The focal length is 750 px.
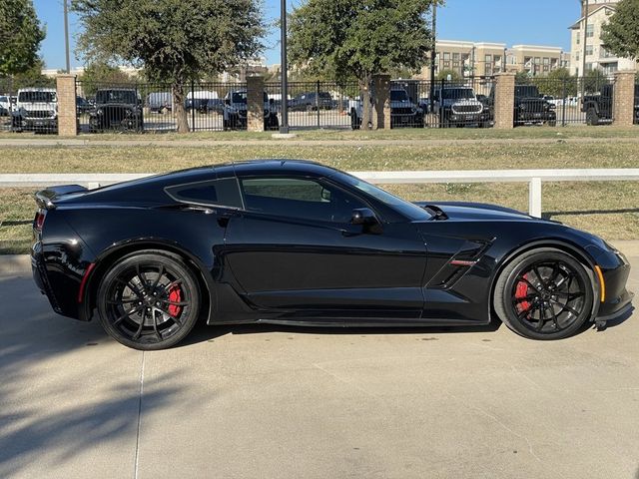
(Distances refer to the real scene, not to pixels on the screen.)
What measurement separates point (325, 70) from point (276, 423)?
26679 millimetres

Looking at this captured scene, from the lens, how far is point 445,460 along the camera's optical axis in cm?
393

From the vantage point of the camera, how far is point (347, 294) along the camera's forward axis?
5648mm

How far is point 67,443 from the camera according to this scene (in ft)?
13.5

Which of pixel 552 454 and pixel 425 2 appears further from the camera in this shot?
pixel 425 2

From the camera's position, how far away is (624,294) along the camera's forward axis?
6066 millimetres

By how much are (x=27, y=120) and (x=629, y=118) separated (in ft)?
80.3

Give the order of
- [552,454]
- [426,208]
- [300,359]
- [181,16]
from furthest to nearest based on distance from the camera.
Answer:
[181,16] → [426,208] → [300,359] → [552,454]

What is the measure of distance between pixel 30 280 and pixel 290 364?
3.74m

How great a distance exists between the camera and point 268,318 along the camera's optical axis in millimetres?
5707

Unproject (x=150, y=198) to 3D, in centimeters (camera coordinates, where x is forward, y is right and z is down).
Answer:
(574, -129, -32)

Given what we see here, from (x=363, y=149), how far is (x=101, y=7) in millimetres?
13043

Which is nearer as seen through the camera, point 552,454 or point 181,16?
point 552,454

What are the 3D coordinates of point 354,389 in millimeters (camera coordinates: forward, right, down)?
(4902, 231, 978)

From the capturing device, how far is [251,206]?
18.9ft

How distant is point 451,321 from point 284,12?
1939 centimetres

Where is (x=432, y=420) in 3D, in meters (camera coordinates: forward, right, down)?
(4.42, 0.66, 1.06)

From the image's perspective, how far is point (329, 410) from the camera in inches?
180

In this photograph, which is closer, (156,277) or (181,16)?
(156,277)

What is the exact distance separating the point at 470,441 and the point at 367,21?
26245 mm

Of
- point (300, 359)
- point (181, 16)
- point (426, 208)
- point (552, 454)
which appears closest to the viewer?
point (552, 454)

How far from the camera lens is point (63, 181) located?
9375 millimetres

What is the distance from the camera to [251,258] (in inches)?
221
